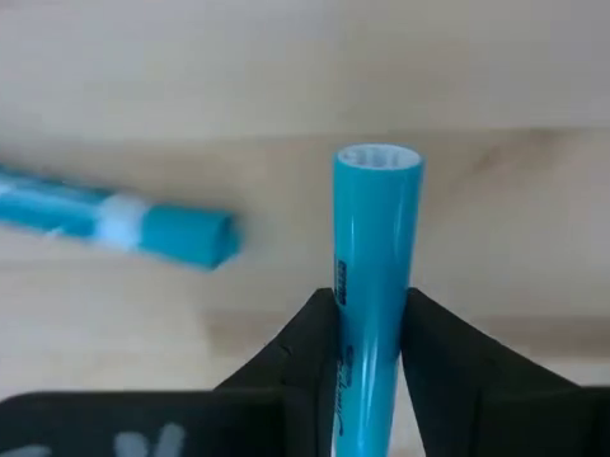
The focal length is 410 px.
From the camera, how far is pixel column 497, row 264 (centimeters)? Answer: It's 12.9 centimetres away.
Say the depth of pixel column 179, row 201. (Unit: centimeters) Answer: Close to 13.5 centimetres.
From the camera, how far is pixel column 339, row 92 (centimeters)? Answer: It's 11.2 centimetres away.
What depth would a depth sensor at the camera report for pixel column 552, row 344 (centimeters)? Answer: Pixel column 552, row 344 sits about 14.0 centimetres away.
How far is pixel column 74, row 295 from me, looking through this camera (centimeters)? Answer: Roughly 16.0 centimetres.
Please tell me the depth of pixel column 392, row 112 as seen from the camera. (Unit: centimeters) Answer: 11.3 centimetres or so.
